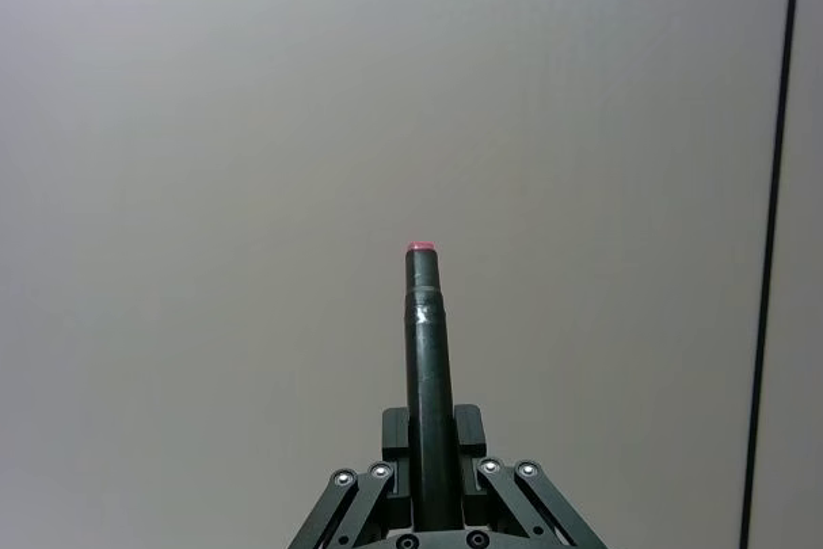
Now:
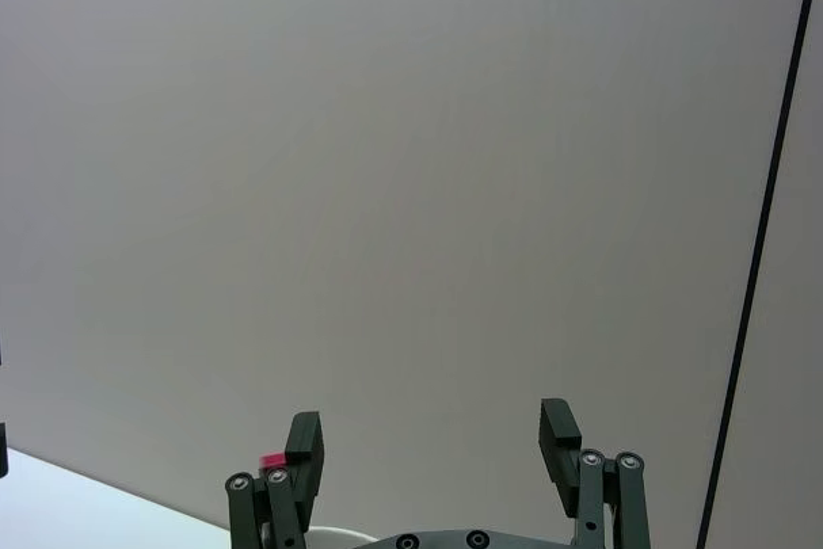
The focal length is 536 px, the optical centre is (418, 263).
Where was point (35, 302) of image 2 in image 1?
[36, 430]
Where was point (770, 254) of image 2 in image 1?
[777, 392]
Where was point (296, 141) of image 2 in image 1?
[289, 273]
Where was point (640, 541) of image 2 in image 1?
on the gripper
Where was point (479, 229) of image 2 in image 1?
[474, 363]
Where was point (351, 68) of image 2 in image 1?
[341, 202]
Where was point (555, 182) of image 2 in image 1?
[548, 316]
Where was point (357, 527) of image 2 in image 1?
out of view
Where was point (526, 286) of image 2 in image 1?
[525, 423]
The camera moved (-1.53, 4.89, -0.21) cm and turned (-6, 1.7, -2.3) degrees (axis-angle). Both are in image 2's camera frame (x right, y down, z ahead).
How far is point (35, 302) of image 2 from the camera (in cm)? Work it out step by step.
Same point in image 1: (36, 430)
Lens distortion: small
Corrected for the turn = (36, 430) rotated by (6, -1.7, 2.3) degrees = (16, 358)
Shift in y = 358 − 302 = 56 px
Pixels from centre = 358 − 263 = 95 px
Depth = (focal length × move down − pixels from centre × move ahead) / shift = (536 × 4.89 − 95 × (-0.21)) / 56 = (2621.04 − (-19.95)) / 56 = 2640.99 / 56 = 47.2 cm
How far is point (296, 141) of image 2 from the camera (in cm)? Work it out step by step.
Same point in image 1: (289, 273)
Lens distortion: small
Corrected for the turn = (289, 273) rotated by (6, -1.7, 2.3) degrees = (272, 211)
Shift in y = 211 − 141 = 70 px
Pixels from centre = 211 − 263 = -52 px
Depth = (focal length × move down − pixels from centre × move ahead) / shift = (536 × 4.89 − (-52) × (-0.21)) / 70 = (2621.04 − 10.92) / 70 = 2610.12 / 70 = 37.3 cm
